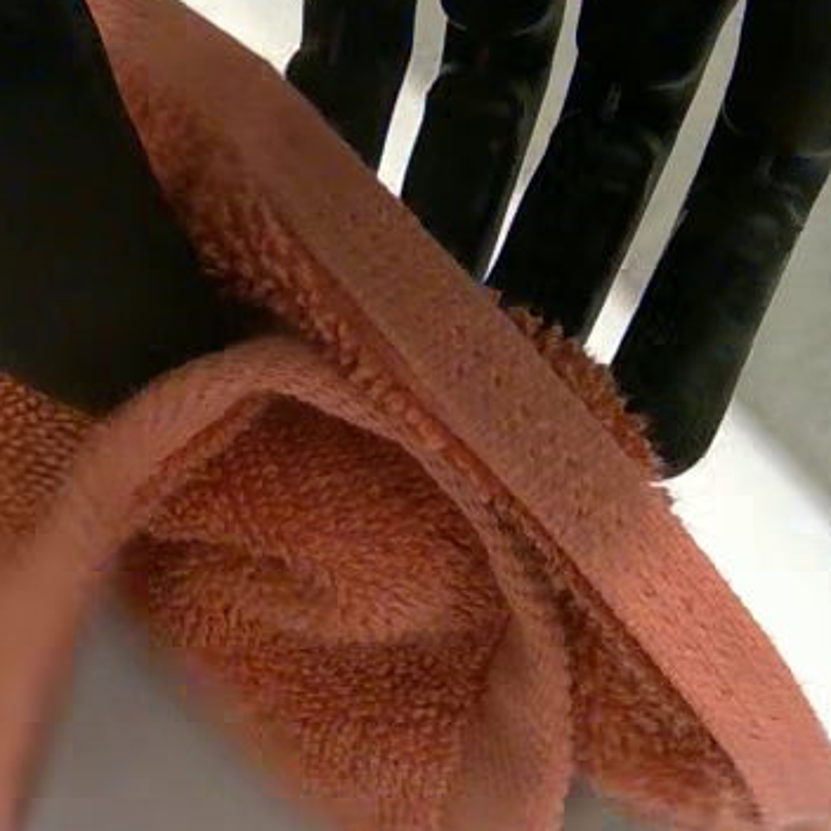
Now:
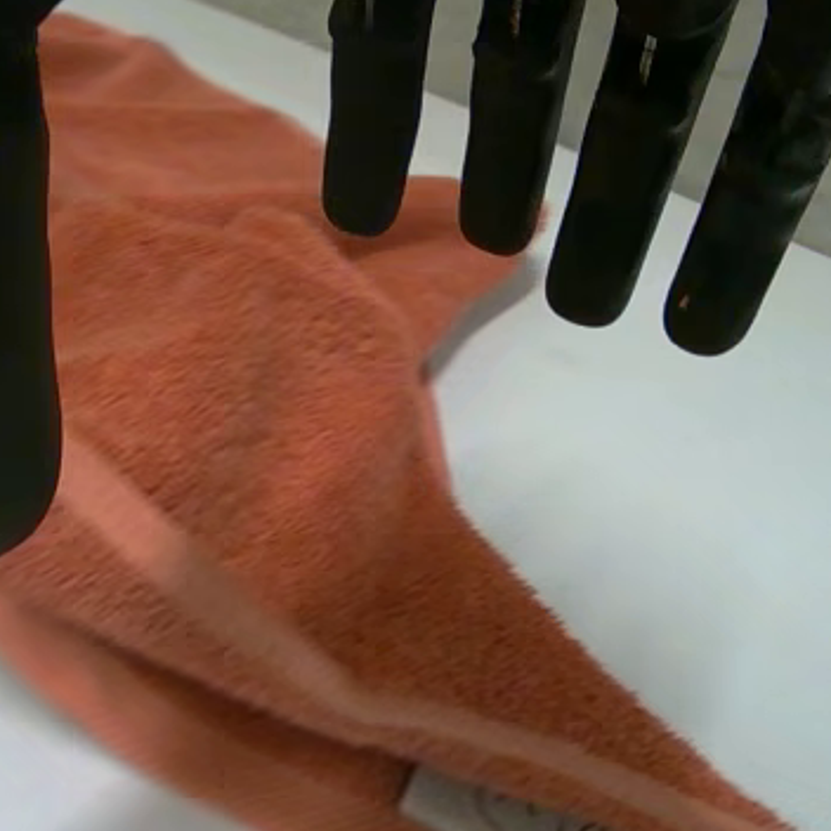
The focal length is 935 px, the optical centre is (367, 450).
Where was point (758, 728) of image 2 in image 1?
out of view
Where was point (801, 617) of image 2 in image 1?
out of view
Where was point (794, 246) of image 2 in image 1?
out of view
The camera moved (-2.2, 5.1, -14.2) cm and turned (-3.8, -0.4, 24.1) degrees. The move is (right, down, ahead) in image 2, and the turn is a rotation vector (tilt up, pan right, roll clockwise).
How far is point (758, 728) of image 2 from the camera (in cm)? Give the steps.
In image 1: out of view, so can't triangulate
Depth by eye: about 33.9 cm
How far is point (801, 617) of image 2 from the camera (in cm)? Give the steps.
In image 1: out of view, so can't triangulate
Depth by eye: about 37.9 cm
